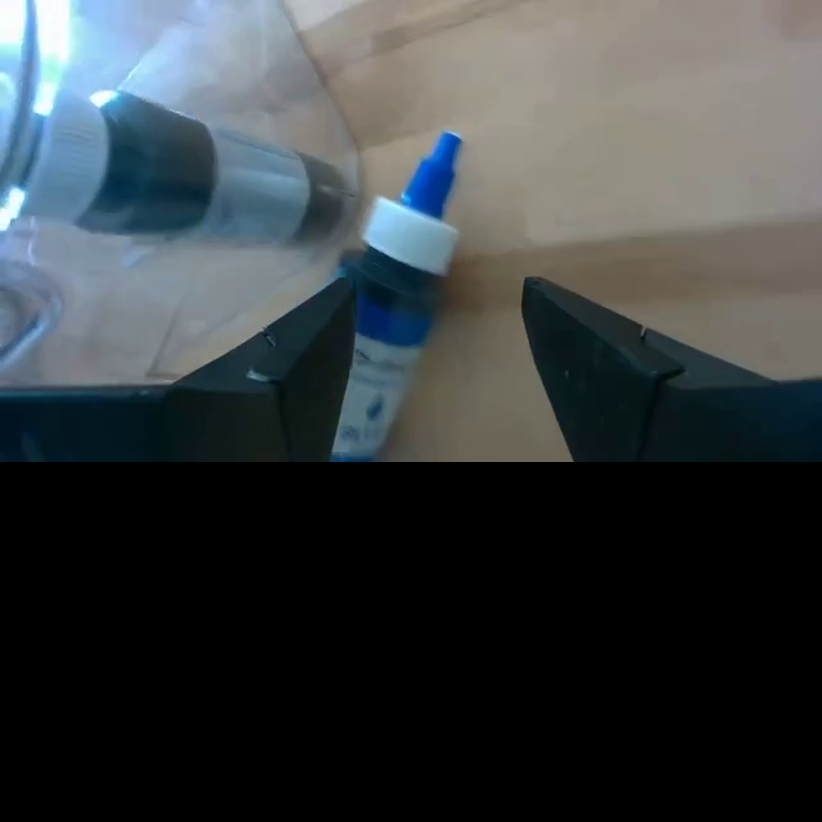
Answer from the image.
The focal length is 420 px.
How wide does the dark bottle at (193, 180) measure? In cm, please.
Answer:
3.2
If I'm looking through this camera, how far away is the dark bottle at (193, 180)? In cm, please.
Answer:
10.9
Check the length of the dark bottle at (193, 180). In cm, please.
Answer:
9.0
